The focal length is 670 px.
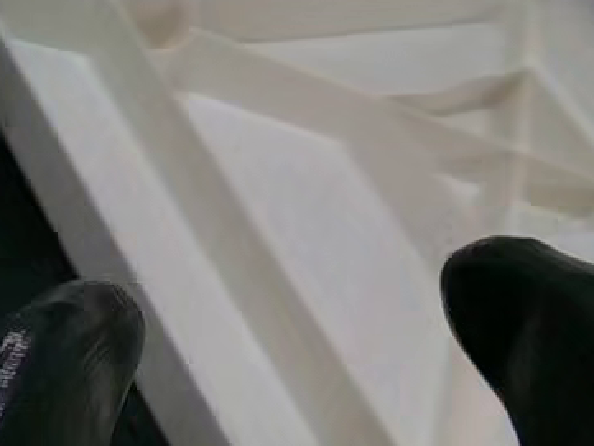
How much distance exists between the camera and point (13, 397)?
0.064m

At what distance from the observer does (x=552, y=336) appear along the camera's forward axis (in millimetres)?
79

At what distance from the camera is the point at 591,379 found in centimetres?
7.2

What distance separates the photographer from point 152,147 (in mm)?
201

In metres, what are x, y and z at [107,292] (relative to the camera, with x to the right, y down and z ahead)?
(-0.027, 0.010, 0.092)

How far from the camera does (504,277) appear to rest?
9.1 cm

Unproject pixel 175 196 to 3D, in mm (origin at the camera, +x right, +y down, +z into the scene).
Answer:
(-36, -8, 196)

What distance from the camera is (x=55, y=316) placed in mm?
77

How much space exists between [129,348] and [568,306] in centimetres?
5.9

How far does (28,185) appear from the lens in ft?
0.671

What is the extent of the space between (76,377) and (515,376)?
0.056 m

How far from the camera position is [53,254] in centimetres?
19.5

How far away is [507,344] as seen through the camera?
0.303ft

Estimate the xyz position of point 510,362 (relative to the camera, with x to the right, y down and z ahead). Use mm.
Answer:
(28, 19, 91)
